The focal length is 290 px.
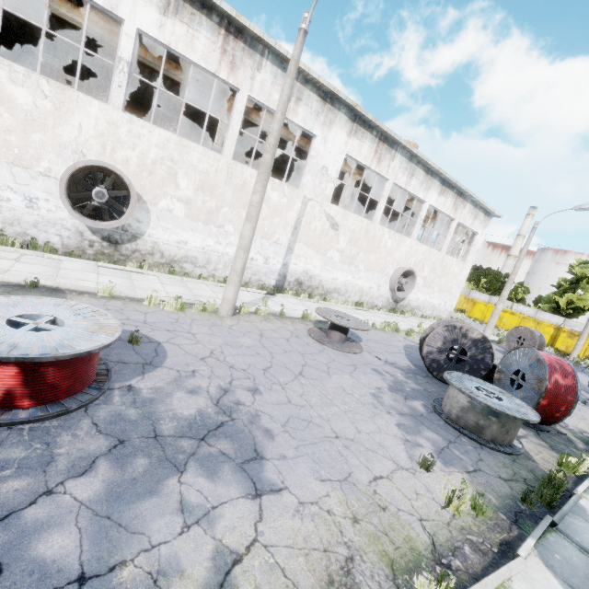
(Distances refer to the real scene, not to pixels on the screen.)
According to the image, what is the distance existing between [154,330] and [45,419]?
134 inches

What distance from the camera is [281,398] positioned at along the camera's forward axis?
5797 mm

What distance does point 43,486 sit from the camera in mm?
2918

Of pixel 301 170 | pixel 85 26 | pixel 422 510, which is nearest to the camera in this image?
pixel 422 510

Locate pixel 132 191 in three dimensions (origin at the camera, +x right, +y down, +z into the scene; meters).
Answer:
(-5.78, -3.65, 10.48)

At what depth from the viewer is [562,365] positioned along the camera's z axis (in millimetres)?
8133

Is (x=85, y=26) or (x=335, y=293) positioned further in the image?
(x=335, y=293)

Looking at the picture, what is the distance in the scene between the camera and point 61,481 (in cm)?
301

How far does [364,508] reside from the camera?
12.6ft

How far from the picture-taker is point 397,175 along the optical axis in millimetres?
17766

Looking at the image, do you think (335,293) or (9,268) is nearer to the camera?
(9,268)

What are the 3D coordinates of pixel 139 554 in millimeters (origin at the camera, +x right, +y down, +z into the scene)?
(-1377, 2309, 2615)

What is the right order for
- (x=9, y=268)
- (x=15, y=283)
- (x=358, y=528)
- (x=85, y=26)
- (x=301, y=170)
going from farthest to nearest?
(x=301, y=170)
(x=85, y=26)
(x=9, y=268)
(x=15, y=283)
(x=358, y=528)

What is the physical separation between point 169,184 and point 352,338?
9.42m

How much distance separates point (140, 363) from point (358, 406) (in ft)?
14.9

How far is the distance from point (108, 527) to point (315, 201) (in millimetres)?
14683

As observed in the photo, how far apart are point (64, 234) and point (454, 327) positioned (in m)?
13.7

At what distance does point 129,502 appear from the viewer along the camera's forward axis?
3023 mm

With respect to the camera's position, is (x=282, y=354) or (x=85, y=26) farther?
(x=85, y=26)

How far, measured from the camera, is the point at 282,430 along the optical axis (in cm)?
488

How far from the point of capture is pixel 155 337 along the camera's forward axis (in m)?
6.69

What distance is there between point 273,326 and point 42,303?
21.1ft

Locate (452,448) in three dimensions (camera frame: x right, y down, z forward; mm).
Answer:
(3191, 3116, 5953)
